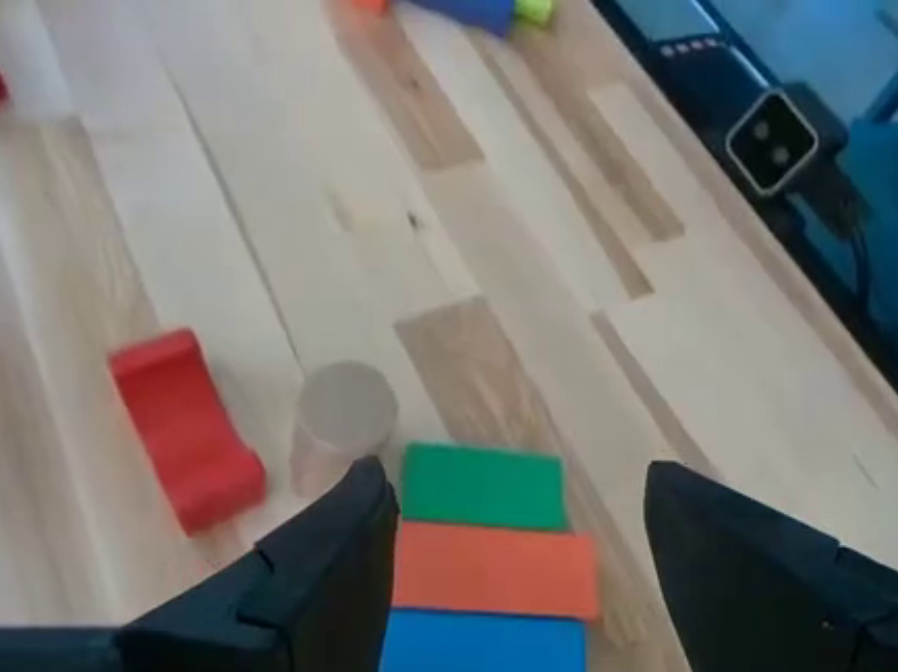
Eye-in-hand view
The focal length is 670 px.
From which side of the photo should a sideways-moving cover start so that the wood cylinder near column 343, row 422 stays visible longer than the blue bar near column 484, row 652, left or right?
(A) right
(B) left
Answer: (A)
Tap the blue bar near column 484, row 652 on its side nearest the wood cylinder near column 343, row 422. Does it scoot right or left as the camera sees it?
(A) right
(B) left
Answer: (A)
